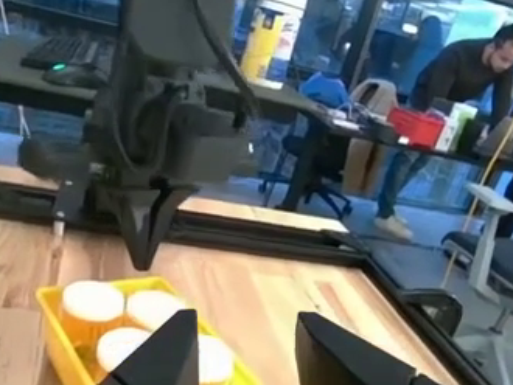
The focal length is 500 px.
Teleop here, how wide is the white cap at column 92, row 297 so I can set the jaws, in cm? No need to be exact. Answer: 4
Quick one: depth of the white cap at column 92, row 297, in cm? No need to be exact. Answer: 37
